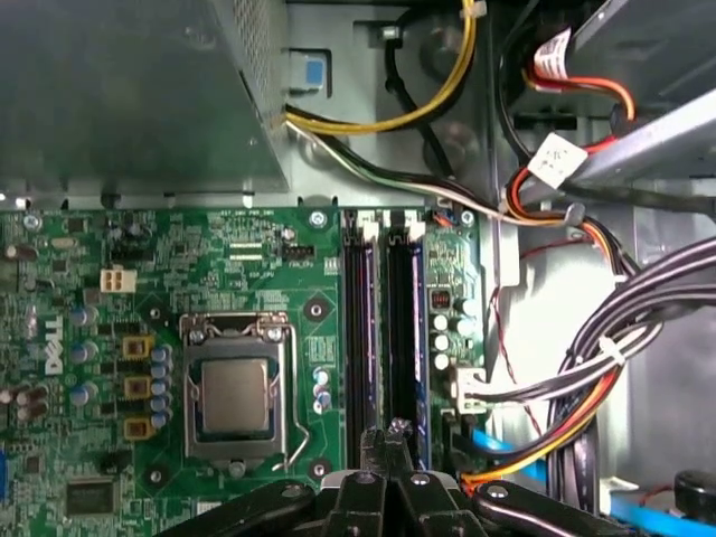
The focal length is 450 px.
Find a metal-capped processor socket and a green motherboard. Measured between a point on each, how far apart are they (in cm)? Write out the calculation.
Metal-capped processor socket: at (236, 396), depth ≈ 20.2 cm
Green motherboard: at (67, 449), depth ≈ 20.2 cm
Gap across the image ≈ 8.2 cm
Depth gap = 20.2 - 20.2 = 0.0 cm
Distance = √(gap across the image² + depth gap²) = √(8.2² + 0.0²) = 8.2 cm
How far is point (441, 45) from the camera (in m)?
0.231
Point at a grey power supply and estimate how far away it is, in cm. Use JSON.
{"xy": [135, 91], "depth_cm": 10.7}
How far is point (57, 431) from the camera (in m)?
0.202
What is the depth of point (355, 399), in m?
0.210
